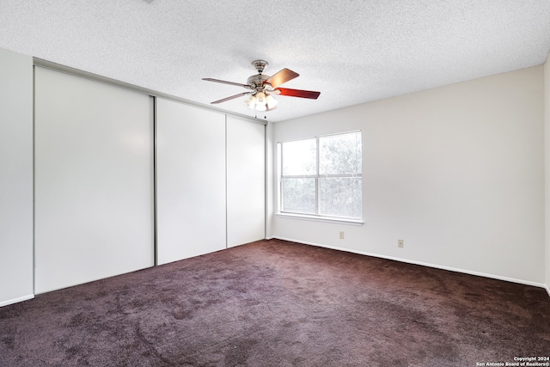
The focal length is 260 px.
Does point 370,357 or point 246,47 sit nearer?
point 370,357

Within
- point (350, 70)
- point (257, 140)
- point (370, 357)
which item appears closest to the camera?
point (370, 357)

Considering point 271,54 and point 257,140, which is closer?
point 271,54

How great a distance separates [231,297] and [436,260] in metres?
2.81

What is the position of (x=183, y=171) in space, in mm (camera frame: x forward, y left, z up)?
(4102, 1433, 188)

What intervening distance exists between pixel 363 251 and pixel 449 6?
3389 mm

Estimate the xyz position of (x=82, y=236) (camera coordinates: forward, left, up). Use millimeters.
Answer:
(3105, 2287, -632)

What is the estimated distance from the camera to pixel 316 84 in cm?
347

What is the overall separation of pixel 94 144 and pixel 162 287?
1.92 m

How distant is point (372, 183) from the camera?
4207mm

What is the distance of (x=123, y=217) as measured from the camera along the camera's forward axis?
346cm

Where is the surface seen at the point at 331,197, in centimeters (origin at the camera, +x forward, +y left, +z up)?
(480, -103, -25)

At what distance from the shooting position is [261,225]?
5.43 meters

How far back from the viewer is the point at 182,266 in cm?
376

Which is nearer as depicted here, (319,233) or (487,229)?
(487,229)

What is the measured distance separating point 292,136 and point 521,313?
4.07 metres

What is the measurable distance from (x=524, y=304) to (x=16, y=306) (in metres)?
4.88

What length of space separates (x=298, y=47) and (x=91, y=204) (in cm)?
299

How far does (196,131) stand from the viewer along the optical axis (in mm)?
4273

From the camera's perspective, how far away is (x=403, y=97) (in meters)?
3.89

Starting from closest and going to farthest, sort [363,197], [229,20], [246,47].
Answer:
1. [229,20]
2. [246,47]
3. [363,197]

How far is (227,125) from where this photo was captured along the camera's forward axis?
187 inches

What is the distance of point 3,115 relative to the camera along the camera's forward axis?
101 inches
